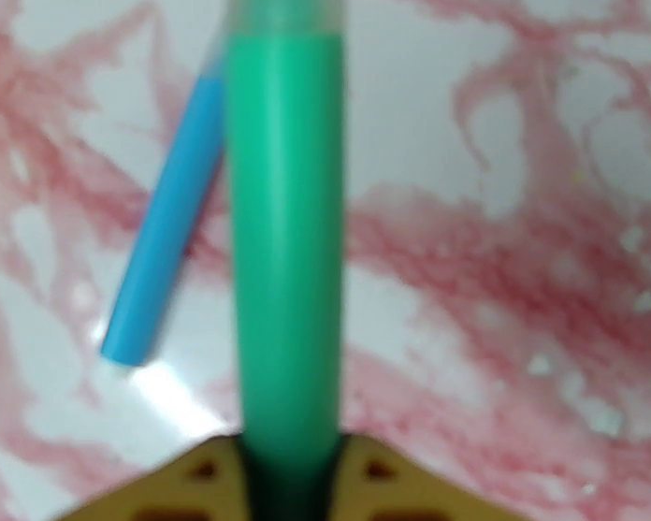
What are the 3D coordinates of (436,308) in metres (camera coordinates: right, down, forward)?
(0.032, 0.014, 0.179)

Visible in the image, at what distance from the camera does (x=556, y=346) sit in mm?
172

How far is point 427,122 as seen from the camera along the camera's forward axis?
0.177 m

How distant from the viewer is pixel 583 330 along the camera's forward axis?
171mm

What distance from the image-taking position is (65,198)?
0.660ft

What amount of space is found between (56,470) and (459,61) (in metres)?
0.198

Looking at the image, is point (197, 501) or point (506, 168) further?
point (506, 168)

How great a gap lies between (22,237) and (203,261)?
2.83 inches

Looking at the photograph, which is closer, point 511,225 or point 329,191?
point 329,191

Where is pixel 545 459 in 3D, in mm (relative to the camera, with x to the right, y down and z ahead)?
(66, 62, 174)

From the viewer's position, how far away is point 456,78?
175mm

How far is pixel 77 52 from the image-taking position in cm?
19.9

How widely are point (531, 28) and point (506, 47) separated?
1.0 centimetres

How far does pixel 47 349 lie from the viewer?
0.205 m

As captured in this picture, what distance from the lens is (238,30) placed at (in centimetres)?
6.8

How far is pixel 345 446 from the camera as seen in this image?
0.087 m

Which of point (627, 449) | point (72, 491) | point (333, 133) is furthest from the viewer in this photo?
point (72, 491)

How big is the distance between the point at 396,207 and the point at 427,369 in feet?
0.158

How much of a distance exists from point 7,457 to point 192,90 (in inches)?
6.24

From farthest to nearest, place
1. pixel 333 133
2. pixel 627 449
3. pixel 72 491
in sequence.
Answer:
pixel 72 491 > pixel 627 449 > pixel 333 133

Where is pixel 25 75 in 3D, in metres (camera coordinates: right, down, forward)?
(-0.110, -0.065, 0.204)

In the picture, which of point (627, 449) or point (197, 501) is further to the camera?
point (627, 449)

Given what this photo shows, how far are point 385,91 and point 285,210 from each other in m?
0.118
